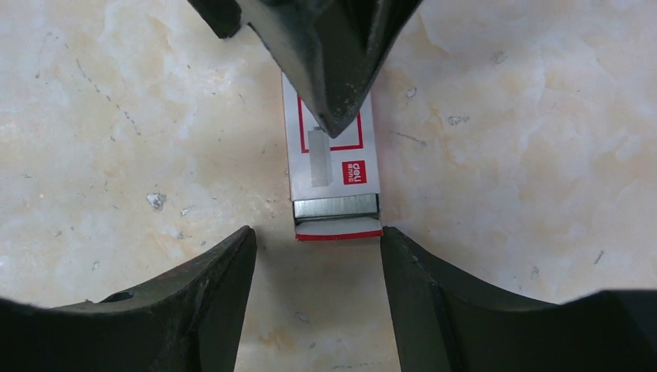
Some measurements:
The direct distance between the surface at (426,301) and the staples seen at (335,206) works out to 6.7 cm.
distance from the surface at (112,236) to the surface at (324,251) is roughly 9.7 cm
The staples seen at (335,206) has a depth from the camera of 14.6 cm.
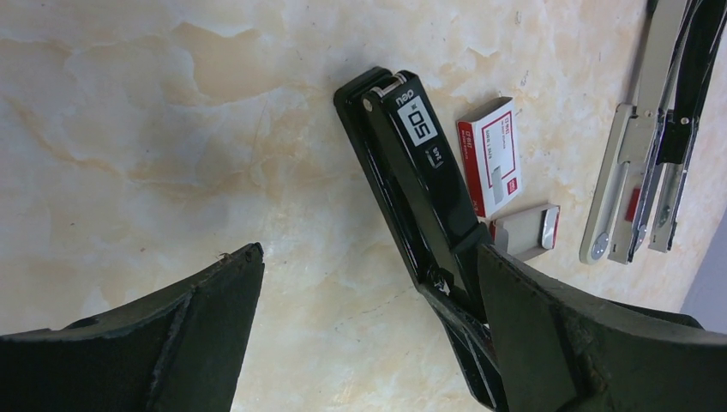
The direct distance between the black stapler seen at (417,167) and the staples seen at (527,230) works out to 17.0 cm.
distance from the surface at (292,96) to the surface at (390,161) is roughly 5.4 cm
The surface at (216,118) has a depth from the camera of 15.0 cm.
